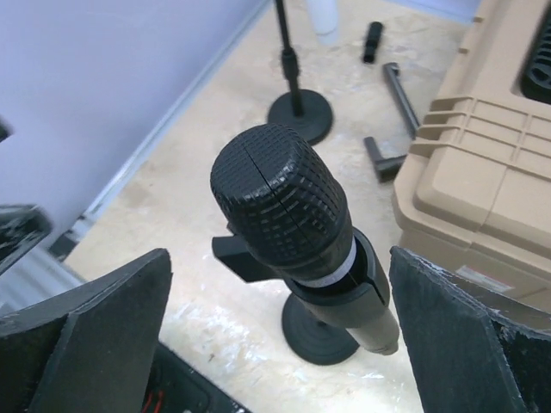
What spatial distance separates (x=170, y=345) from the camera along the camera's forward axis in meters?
0.512

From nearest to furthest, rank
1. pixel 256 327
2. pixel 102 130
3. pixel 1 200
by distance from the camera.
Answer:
pixel 256 327
pixel 1 200
pixel 102 130

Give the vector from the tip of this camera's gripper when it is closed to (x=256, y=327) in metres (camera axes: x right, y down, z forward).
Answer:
(-0.026, 0.135, 0.355)

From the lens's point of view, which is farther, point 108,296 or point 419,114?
point 419,114

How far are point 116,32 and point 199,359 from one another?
0.497 meters

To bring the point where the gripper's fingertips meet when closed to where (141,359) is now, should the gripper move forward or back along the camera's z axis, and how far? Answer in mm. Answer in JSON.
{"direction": "back", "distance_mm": 34}

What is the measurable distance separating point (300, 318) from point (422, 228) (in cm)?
22.0

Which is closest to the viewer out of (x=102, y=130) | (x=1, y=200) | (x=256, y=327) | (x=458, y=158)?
(x=458, y=158)

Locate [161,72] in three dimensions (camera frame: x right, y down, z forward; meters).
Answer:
(-0.204, -0.240, 0.675)

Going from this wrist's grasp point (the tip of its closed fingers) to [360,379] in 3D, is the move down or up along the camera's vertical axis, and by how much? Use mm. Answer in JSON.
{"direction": "down", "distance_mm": 187}

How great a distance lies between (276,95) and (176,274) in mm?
341

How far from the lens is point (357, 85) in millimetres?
629

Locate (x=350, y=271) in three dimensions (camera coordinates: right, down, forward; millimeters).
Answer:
(33, 29, 165)

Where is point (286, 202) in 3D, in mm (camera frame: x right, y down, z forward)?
(4, -1, 120)

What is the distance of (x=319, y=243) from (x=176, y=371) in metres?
0.435

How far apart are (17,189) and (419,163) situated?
0.555 meters

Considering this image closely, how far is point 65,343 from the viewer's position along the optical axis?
74mm

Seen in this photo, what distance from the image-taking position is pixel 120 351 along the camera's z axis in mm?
99

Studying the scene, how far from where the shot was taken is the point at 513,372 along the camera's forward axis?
0.216 feet

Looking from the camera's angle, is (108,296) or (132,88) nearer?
(108,296)

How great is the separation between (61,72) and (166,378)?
44.6 cm

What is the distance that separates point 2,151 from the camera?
512 millimetres

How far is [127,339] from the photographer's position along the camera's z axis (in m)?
0.103

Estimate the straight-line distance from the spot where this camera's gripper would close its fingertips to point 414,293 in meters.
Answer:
0.054

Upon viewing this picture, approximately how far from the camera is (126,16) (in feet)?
1.883

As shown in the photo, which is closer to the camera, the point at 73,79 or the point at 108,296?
the point at 108,296

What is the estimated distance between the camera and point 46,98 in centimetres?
52.8
